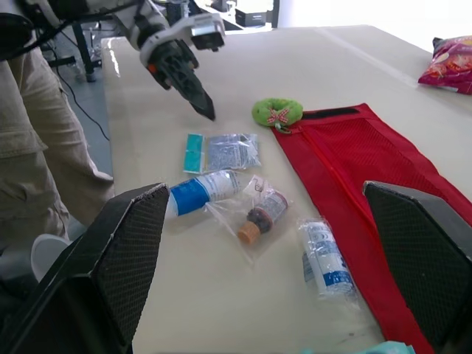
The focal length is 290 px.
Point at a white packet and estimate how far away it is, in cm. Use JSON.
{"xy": [253, 215], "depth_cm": 29.6}
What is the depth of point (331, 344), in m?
0.225
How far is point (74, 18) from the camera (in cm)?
33.8
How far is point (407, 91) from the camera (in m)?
0.569
